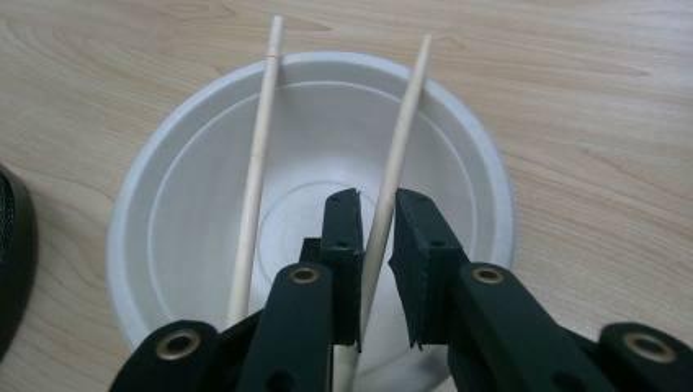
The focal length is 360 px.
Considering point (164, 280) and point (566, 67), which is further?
point (566, 67)

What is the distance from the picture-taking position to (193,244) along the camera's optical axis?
0.155m

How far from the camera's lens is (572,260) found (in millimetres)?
146

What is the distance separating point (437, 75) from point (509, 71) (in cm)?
3.9

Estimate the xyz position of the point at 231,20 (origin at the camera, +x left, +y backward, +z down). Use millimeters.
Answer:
(81, -249, -124)

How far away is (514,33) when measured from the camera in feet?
0.687

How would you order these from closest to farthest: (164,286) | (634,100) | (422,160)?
(164,286)
(422,160)
(634,100)

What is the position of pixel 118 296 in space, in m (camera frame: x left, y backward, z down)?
(0.080, -0.124, 0.035)

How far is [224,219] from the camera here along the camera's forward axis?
0.167 metres

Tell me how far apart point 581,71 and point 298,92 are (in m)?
0.153

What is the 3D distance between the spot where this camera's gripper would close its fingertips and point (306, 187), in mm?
70

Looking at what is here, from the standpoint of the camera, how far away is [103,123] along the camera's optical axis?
217 mm

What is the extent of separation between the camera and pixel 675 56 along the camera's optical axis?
0.615 ft

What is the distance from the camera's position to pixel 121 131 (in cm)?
21.2

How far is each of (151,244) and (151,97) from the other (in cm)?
12.4

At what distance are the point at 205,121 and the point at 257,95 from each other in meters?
0.025

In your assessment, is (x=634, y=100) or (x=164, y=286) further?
(x=634, y=100)

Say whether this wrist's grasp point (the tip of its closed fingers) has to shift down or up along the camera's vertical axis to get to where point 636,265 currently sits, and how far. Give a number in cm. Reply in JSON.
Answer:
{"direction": "down", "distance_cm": 2.2}

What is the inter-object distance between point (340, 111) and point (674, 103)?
0.165 meters

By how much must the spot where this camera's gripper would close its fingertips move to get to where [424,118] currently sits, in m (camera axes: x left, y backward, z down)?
(-0.024, -0.036, -0.039)

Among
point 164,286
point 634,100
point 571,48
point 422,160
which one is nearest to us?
point 164,286

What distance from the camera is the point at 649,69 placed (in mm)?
186

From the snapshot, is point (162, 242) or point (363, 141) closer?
point (162, 242)

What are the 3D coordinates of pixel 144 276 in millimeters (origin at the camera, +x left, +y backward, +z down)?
(76, -133, 31)

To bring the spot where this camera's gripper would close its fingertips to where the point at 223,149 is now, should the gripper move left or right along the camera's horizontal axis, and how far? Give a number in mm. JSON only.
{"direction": "left", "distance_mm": 64}

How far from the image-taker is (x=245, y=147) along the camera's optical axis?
164 millimetres

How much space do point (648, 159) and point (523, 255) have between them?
78mm
